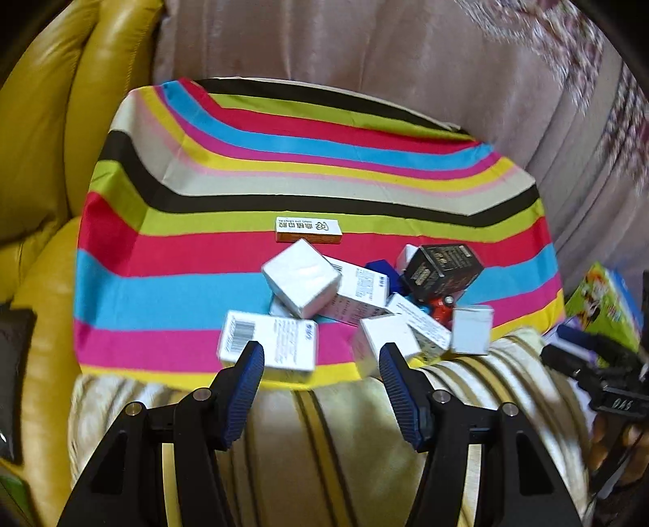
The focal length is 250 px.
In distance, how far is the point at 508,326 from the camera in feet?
0.906

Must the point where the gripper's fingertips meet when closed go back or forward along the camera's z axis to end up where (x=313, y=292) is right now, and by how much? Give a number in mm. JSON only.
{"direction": "forward", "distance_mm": 34}

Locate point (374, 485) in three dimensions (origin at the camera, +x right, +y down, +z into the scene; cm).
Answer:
(2.9, 10.9, 9.5)

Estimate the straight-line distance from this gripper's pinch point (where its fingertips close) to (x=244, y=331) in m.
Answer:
0.063

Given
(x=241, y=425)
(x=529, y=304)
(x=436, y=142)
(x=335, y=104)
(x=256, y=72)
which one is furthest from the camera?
(x=436, y=142)

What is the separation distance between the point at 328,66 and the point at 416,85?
0.251 m

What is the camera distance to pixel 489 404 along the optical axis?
0.447 feet

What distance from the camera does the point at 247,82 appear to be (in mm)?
423

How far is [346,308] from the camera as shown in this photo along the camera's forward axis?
0.217 metres

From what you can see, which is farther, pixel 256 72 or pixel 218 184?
pixel 256 72

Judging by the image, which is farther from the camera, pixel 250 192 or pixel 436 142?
pixel 436 142

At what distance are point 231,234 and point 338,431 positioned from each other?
24.1 centimetres

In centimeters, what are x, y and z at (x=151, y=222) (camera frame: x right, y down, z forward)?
(-21.4, -7.1, 25.6)

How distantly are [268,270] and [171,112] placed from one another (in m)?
0.370

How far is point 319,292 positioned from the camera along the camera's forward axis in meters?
0.166

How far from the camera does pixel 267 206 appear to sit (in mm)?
328

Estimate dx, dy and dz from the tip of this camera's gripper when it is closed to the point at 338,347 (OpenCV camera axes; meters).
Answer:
(0.016, 0.028, 0.086)

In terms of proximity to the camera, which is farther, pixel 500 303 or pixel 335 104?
pixel 335 104

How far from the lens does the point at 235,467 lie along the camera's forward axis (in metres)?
0.093

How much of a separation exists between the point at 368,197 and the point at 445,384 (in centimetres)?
32.6

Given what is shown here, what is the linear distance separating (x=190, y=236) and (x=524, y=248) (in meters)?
0.602

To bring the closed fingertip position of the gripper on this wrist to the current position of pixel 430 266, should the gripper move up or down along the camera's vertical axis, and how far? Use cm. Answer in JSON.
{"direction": "up", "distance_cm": 4.5}

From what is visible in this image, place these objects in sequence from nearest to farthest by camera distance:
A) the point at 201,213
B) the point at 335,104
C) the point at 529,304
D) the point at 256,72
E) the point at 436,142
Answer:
the point at 201,213
the point at 529,304
the point at 256,72
the point at 335,104
the point at 436,142

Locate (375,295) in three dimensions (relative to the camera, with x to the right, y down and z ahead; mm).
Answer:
(48, 15, 212)

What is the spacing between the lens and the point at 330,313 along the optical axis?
22.7 centimetres

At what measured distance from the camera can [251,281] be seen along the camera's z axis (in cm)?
24.4

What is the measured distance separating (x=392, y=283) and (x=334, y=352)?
0.304ft
